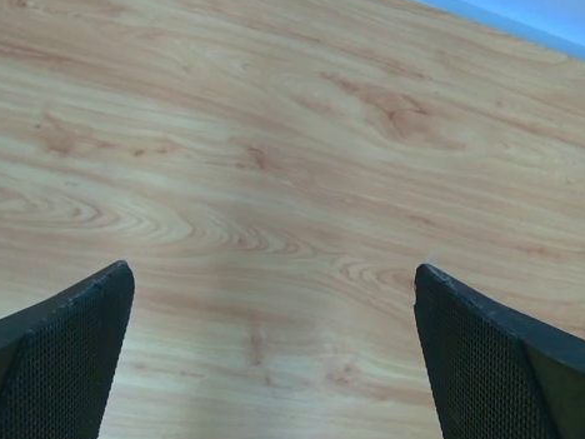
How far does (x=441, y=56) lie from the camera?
56.6 centimetres

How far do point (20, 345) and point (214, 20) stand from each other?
1.552 ft

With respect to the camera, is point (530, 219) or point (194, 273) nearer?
point (194, 273)

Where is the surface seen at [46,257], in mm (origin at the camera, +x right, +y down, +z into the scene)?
(-212, 32, 412)

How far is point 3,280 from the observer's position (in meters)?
0.400

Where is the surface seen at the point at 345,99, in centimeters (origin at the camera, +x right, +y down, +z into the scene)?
(5.6, -12.8, 52.1)

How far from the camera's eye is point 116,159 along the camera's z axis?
0.444m

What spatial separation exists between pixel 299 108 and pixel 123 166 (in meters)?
0.186

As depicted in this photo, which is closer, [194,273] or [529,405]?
[529,405]

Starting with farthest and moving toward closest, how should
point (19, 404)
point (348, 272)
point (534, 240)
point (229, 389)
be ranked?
point (534, 240)
point (348, 272)
point (229, 389)
point (19, 404)

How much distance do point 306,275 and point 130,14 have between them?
311 mm

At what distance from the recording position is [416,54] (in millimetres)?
557

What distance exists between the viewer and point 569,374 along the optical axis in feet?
0.241

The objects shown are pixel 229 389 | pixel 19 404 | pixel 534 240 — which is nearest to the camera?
pixel 19 404

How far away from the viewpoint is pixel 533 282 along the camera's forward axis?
541 millimetres

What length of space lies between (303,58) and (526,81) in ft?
0.928

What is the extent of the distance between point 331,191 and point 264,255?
0.317 feet

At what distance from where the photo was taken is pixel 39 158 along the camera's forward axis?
0.425 metres

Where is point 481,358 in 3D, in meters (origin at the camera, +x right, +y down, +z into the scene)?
(0.039, 0.029, 0.102)

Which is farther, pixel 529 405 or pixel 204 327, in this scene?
pixel 204 327

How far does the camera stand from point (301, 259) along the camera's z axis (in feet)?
1.559

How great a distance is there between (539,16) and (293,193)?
393mm

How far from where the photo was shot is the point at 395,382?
47.7 centimetres
